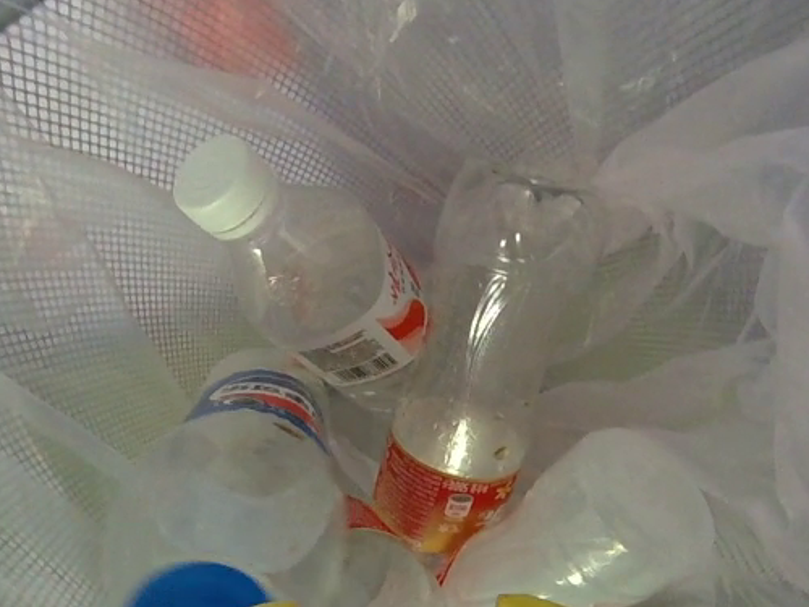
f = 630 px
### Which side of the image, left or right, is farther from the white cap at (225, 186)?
Right

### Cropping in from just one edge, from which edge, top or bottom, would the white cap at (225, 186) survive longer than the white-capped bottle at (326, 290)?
Bottom

